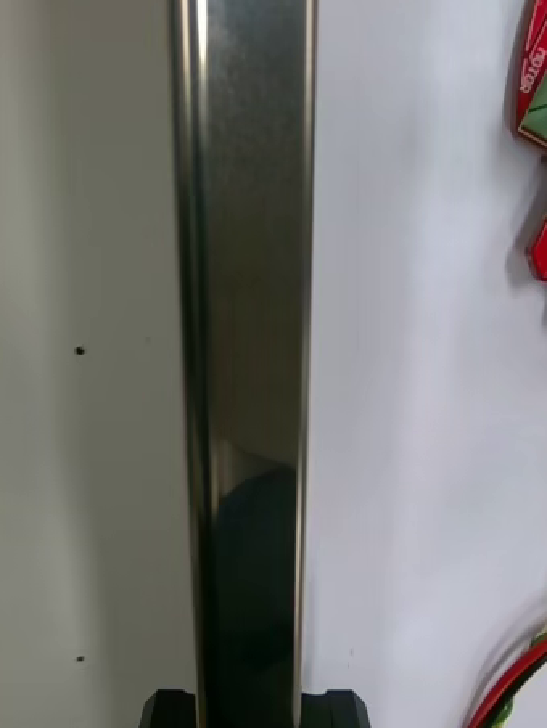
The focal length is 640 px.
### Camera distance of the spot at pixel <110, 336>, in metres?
roughly 0.109 metres

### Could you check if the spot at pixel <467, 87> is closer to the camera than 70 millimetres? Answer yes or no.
no

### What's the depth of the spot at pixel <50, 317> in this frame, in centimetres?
roughly 10.6 centimetres

